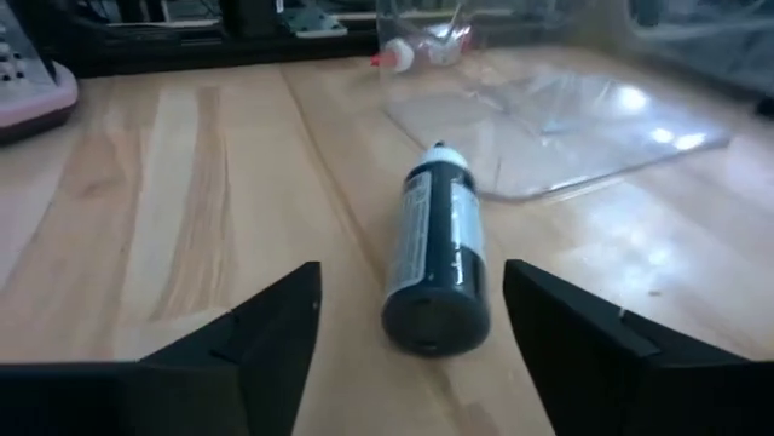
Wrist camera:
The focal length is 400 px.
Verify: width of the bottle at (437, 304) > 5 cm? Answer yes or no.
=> No
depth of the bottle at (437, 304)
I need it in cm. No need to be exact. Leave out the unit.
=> 12
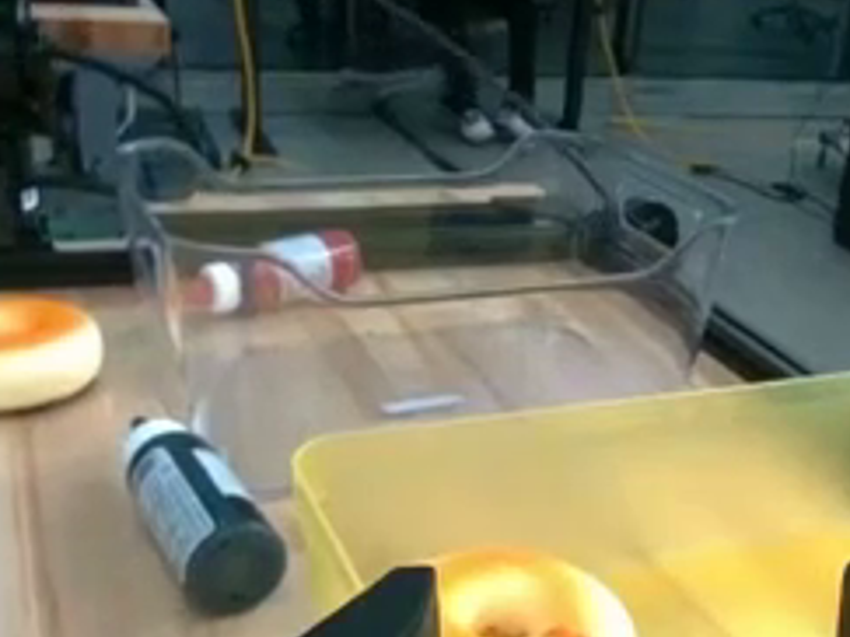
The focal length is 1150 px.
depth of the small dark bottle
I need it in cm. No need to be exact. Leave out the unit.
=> 37
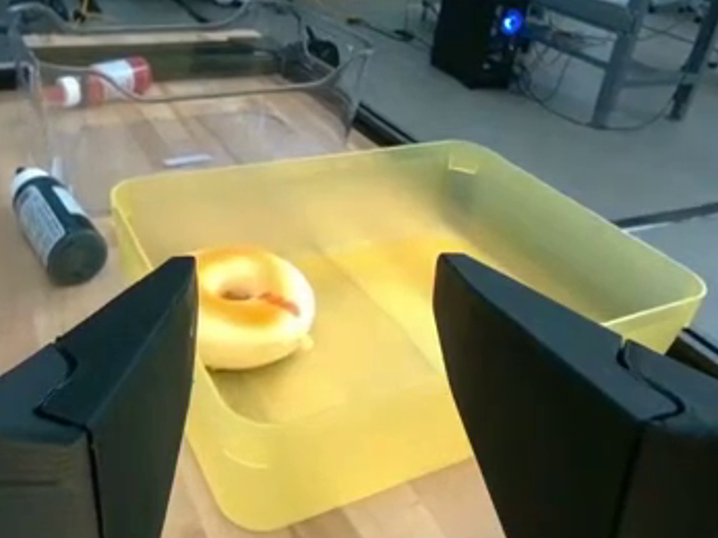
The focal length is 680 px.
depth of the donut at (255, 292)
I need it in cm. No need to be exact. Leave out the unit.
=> 36
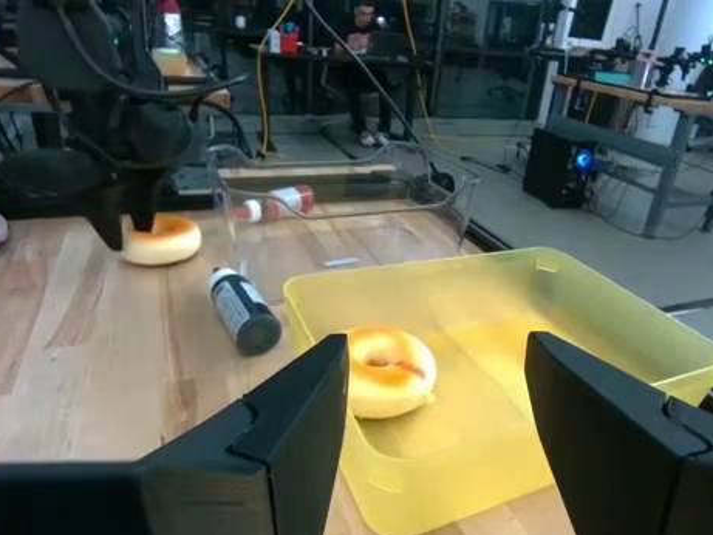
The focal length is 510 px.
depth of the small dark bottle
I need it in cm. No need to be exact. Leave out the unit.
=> 37
